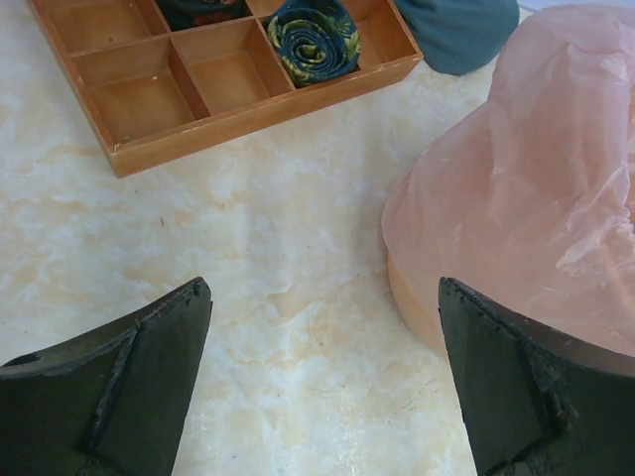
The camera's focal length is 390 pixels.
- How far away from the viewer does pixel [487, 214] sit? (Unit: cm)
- 24.0 cm
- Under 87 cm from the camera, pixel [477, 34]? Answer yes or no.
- yes
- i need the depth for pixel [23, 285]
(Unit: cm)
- 29.3 cm
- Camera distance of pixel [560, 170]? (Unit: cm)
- 19.9 cm
